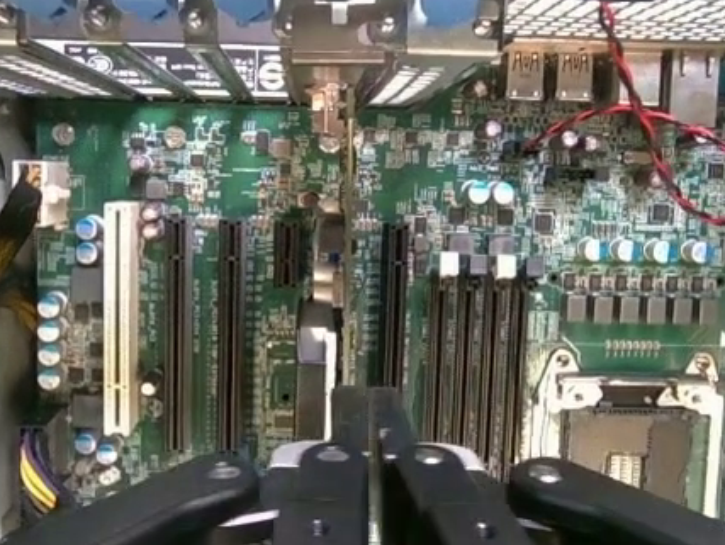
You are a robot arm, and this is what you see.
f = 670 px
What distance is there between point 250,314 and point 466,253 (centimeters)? A straight line from point 250,314 to point 466,253 would be 8.5 centimetres long.
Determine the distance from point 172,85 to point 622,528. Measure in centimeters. The 3D distance between point 172,85 and point 622,528 comes to 17.8 centimetres.
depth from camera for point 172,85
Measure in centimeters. Seen from the camera, point 172,85 lies at a depth of 21.0 centimetres.
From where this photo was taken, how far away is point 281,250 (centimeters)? Along the camera's viewing axis, point 281,250 is 25.1 centimetres out.
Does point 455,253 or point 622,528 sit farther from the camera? Out of point 455,253 and point 622,528, the one further from the camera is point 455,253.
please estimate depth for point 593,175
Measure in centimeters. The distance from the camera to point 593,175 is 25.0 centimetres.
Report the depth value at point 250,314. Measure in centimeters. Along the camera's viewing axis, point 250,314 is 25.6 centimetres out.
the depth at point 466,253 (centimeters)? Point 466,253 lies at roughly 25.4 centimetres from the camera.
